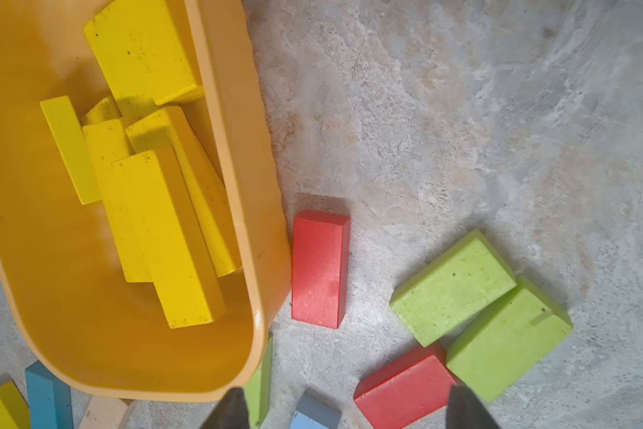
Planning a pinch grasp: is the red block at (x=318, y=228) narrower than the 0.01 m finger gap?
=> No.
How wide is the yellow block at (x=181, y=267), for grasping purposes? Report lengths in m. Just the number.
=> 0.032
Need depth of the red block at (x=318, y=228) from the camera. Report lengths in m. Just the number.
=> 0.219
